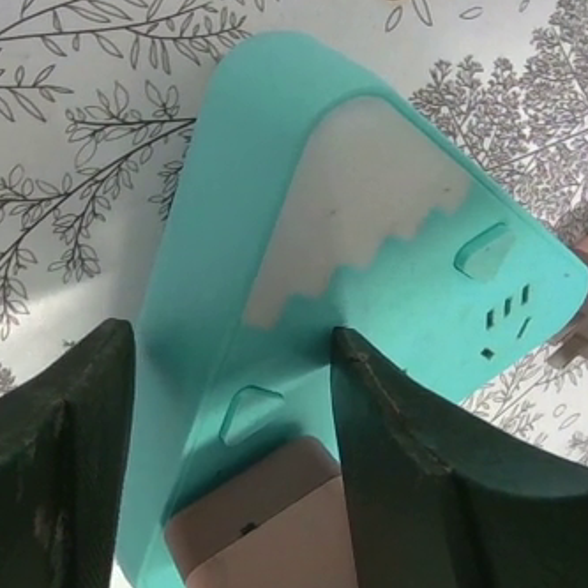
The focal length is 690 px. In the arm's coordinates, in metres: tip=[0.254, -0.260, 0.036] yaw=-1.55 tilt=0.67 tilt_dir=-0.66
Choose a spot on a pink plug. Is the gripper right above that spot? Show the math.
Pink plug: pixel (263, 565)
Spot straight below the gripper: (228, 337)
Error right in the picture ≈ -0.006 m (as if seen from straight overhead; perspective puts the point's pixel right of the landing spot)
Error up in the picture ≈ -0.035 m
Picture right, in the arm's axes = (cos(yaw), sin(yaw)) = (cos(-1.55), sin(-1.55)) = (0.021, -1.000)
Picture up, in the arm's axes = (-sin(yaw), cos(yaw)) = (1.000, 0.021)
Move = error right × picture right + error up × picture up = -0.006 × (0.021, -1.000) + (-0.035) × (1.000, 0.021) = (-0.035, 0.005) m
New position = tip + move = (0.254, -0.260) + (-0.035, 0.005) = (0.219, -0.255) m
Distance to move = √((-0.035)² + 0.005²) = 0.035 m
Lined up (within 0.02 m)? 0.035 ≥ 0.02, so no
